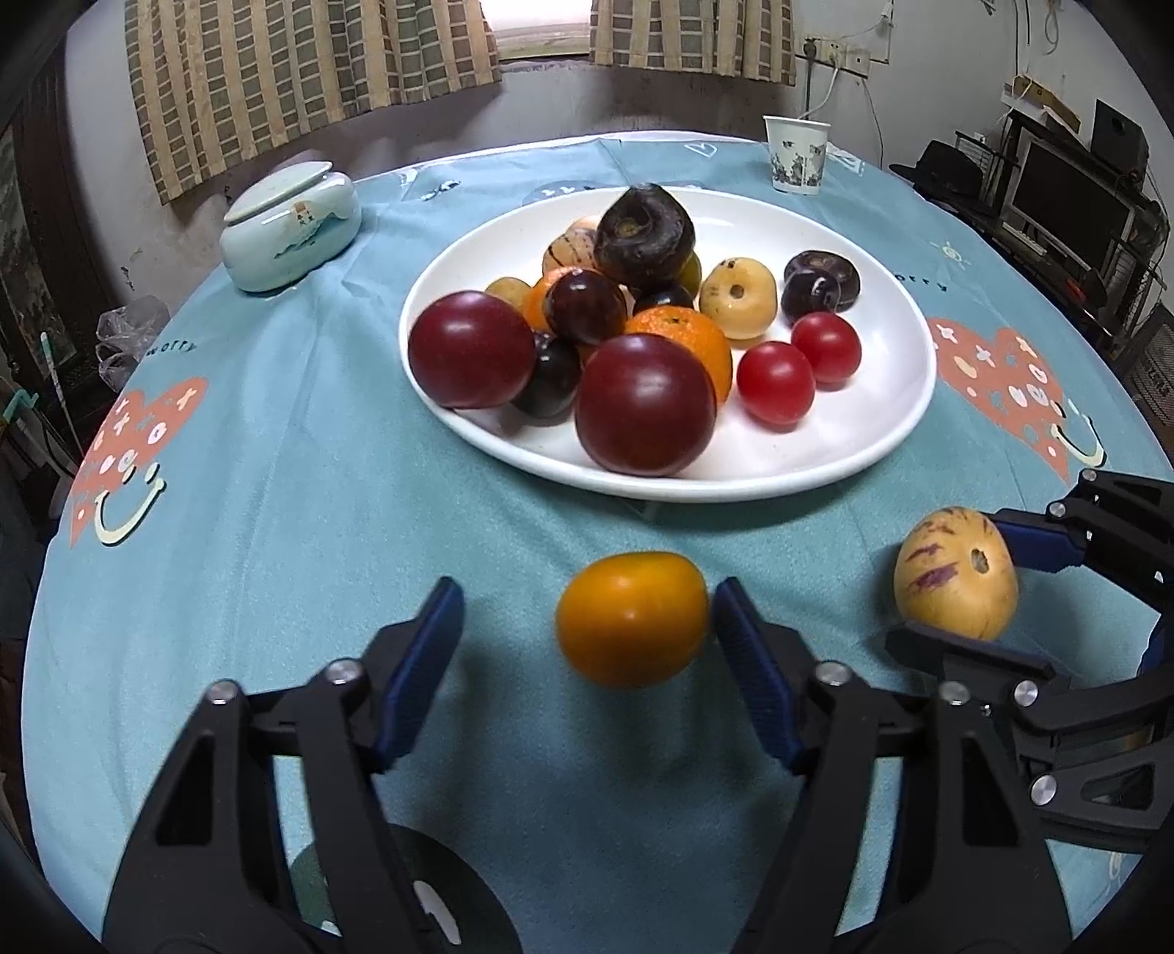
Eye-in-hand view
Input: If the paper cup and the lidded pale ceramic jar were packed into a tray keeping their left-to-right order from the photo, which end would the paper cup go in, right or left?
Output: right
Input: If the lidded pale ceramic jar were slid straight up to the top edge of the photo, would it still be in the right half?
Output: no
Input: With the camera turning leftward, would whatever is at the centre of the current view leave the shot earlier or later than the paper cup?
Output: later
